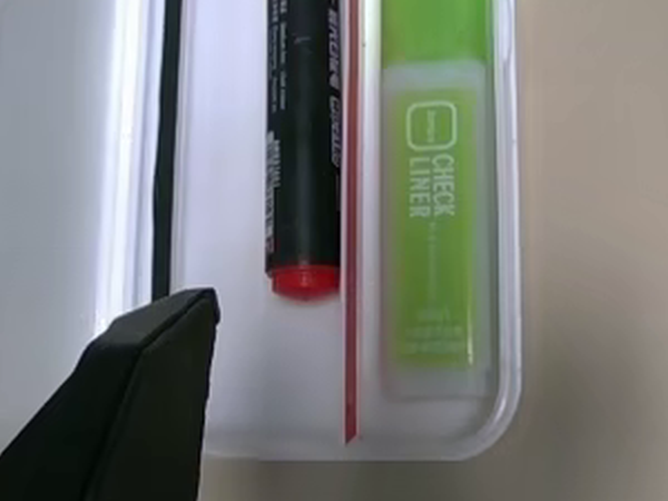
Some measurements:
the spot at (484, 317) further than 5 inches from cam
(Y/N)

Y.

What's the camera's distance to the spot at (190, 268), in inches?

8.5

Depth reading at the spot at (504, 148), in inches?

7.9

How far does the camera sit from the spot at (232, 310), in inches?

8.3

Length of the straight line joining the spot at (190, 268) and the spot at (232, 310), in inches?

0.6

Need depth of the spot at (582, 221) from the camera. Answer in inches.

7.9

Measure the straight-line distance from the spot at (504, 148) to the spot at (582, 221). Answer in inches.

1.0

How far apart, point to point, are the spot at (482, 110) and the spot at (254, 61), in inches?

2.4

